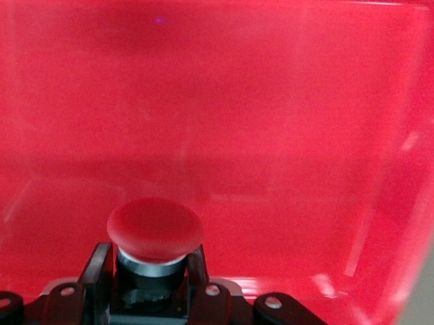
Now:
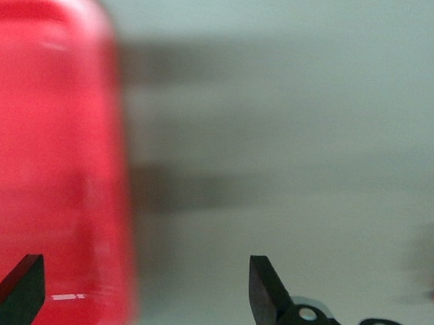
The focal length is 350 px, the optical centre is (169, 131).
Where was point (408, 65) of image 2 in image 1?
out of view
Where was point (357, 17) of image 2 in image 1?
out of view
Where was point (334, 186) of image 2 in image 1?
out of view
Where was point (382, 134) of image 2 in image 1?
out of view
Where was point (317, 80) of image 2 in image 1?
out of view
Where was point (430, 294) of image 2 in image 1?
out of view
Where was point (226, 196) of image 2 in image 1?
out of view
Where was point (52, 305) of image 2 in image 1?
hidden
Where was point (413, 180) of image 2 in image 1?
out of view
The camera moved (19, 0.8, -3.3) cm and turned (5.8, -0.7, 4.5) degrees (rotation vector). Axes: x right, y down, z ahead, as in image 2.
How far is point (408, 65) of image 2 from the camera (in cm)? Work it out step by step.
Same point in image 1: out of view, so can't triangulate
Depth ≈ 23.7 cm
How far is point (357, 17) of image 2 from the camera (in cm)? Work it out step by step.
Same point in image 1: out of view, so can't triangulate
Depth ≈ 22.6 cm
